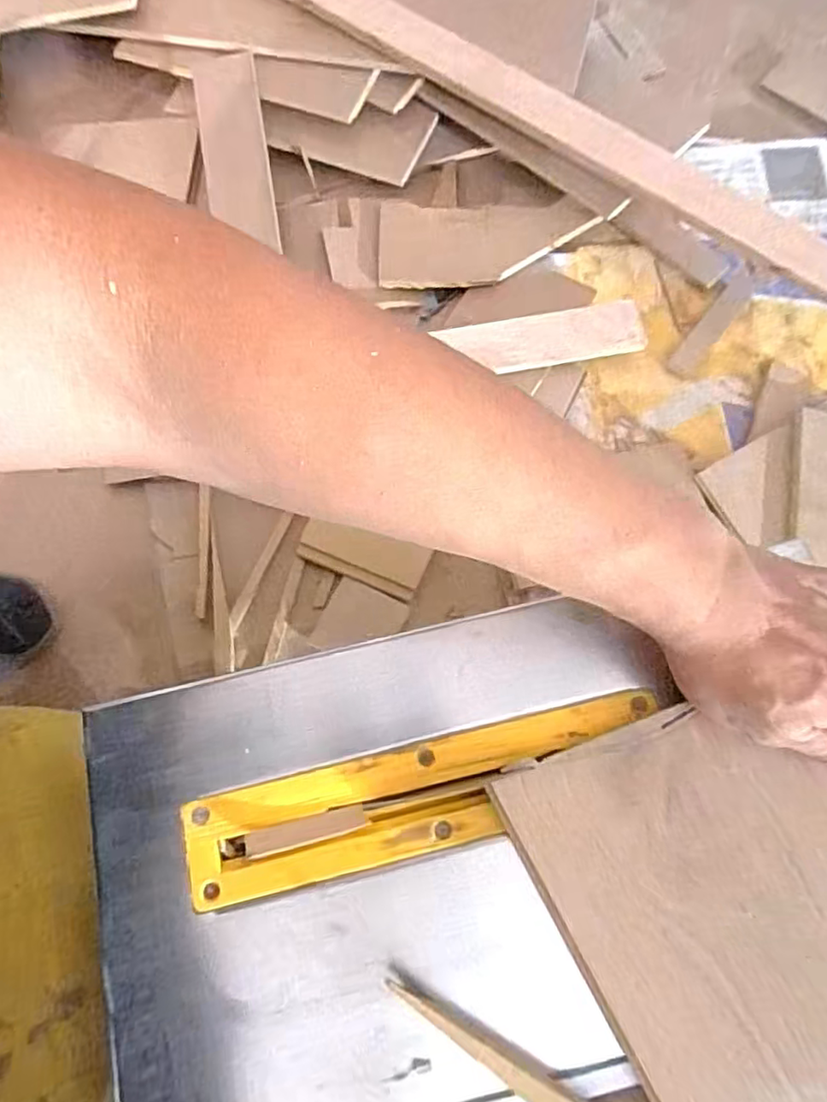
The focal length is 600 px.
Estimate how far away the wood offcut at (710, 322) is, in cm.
69.0
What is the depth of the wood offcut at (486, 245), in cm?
68.2
